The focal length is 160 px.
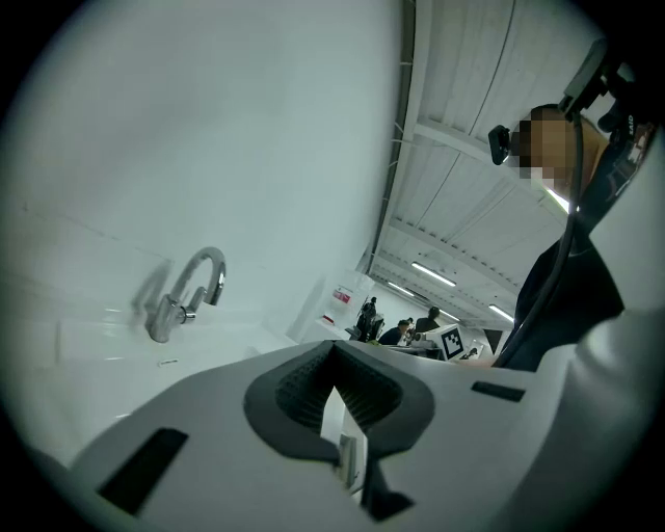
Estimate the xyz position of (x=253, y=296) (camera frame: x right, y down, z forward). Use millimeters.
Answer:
(-346, 136, 639)

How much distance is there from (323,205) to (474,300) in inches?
232.51

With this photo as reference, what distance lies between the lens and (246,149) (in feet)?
1.060

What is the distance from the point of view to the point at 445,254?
8.954 ft

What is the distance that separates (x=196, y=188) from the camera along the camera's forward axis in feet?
0.877

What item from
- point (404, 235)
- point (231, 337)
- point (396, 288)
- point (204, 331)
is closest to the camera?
point (204, 331)

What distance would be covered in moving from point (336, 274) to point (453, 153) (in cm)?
197.8

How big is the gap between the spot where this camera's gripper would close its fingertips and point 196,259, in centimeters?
33.4

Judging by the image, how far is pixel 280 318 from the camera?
3.306ft

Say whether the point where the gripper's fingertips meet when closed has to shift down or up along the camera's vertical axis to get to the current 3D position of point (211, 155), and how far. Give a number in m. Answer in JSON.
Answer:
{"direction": "up", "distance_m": 0.299}

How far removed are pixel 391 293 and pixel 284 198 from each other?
580.1 centimetres

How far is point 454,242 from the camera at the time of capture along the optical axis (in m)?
2.545

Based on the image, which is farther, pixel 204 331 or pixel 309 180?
pixel 309 180

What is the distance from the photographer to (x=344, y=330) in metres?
1.224

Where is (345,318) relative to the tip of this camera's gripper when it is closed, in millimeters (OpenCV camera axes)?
(91, 350, 1054)

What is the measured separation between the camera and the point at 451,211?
6.565 ft

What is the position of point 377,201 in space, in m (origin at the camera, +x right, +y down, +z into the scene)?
(0.652, -0.934, 2.142)

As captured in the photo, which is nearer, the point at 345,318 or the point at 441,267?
the point at 345,318

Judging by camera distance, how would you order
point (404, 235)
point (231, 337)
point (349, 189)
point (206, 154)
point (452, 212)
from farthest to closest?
1. point (404, 235)
2. point (452, 212)
3. point (349, 189)
4. point (231, 337)
5. point (206, 154)

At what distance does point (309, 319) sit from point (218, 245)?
1.543m

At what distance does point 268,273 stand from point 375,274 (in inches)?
211.56

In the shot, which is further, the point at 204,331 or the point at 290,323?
the point at 290,323

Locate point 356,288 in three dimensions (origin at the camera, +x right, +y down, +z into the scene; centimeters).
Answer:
(18.8, 17.6, 119.9)

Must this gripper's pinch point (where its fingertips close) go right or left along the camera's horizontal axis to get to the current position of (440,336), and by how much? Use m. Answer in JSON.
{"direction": "right", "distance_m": 0.203}

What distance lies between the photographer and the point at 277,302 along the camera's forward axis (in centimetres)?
88.6

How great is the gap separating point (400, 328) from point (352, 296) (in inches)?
94.66

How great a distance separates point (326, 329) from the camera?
112.0 centimetres
